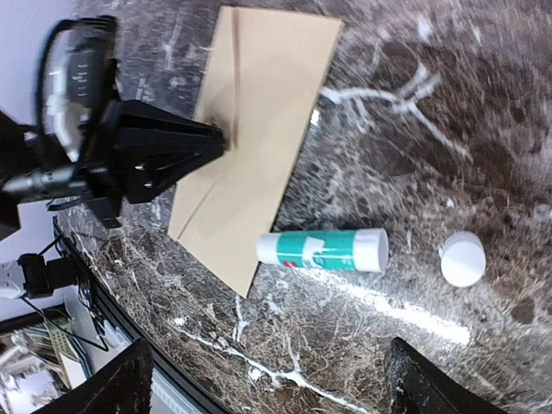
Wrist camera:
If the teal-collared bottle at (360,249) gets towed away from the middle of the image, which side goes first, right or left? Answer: Right.
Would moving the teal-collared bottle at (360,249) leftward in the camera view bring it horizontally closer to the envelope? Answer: Yes.
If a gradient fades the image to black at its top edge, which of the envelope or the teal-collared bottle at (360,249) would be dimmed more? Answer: The envelope.
